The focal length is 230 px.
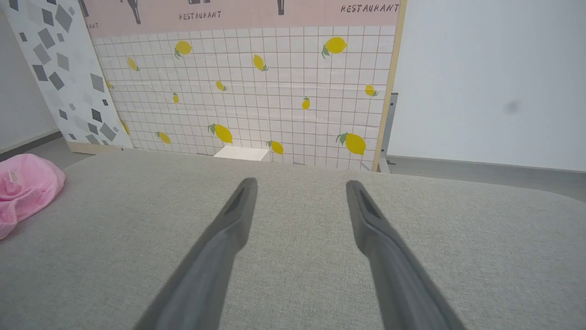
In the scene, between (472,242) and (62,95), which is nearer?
(472,242)

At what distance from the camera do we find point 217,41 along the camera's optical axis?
75.4cm

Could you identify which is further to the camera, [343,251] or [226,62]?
[226,62]

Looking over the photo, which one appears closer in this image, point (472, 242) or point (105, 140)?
point (472, 242)

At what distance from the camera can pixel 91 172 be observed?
1.382 feet

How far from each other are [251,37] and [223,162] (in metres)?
0.497

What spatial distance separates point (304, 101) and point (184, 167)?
0.487 m

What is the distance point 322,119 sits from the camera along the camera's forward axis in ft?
2.588

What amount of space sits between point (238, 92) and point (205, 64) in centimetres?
15.1

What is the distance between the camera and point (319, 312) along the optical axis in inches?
7.94

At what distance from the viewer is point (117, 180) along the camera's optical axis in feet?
1.259

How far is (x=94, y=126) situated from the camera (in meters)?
1.093

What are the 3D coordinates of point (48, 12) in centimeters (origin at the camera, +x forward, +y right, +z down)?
(84.5, -98.0, -61.3)

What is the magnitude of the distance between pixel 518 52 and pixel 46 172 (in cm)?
122.3

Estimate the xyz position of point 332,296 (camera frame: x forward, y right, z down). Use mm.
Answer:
(213, 40, 127)

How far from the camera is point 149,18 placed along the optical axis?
2.518 feet

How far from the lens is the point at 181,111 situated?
0.925 meters

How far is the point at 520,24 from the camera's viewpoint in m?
0.641

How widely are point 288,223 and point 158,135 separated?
971 mm

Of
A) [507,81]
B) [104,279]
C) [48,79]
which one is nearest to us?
[104,279]

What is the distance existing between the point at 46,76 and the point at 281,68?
45.53 inches

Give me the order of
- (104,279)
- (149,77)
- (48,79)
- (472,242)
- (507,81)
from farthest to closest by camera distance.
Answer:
(48,79) > (149,77) > (507,81) > (472,242) > (104,279)

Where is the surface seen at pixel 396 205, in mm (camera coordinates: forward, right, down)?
(320, 150, 59)
